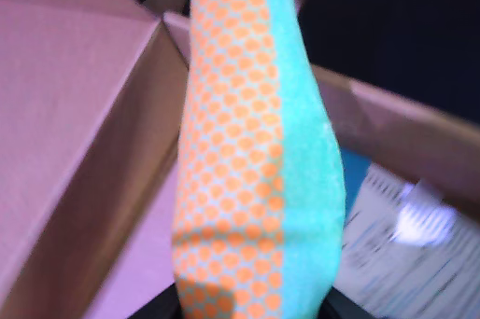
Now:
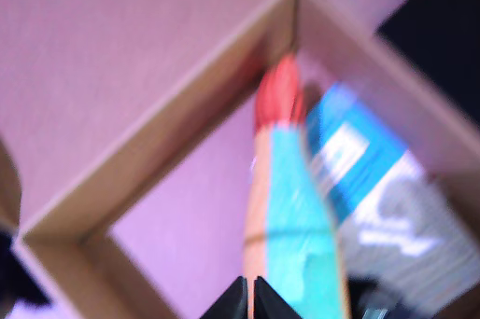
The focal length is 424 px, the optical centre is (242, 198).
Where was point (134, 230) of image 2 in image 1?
out of view
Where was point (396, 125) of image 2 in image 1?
[344, 137]
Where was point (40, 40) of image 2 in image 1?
out of view
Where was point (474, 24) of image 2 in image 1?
out of view
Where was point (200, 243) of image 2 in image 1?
out of view
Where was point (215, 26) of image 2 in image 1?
[85, 105]
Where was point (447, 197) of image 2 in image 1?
[439, 196]
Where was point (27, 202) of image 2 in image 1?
out of view
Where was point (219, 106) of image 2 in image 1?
[141, 188]
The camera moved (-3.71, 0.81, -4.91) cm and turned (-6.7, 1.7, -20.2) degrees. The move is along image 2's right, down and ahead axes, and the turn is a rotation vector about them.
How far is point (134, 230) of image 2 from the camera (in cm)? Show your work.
In image 1: out of view, so can't triangulate
Depth ≈ 27.8 cm
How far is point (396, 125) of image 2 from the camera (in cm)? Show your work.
In image 1: (344, 137)
Lens distortion: small
Corrected for the turn = (344, 137) rotated by (6.7, -1.7, 20.2) degrees = (356, 125)
Disparity in x = 356 − 396 = -40 px
Pixels from centre = 356 − 242 = 114 px
Depth = (focal length × move right − pixels from centre × move ahead) / disparity = (424 × (-3.71) − 114 × (-4.91)) / (-40) = (-1573.04 − (-559.74)) / (-40) = -1013.3 / (-40) = 25.3 cm
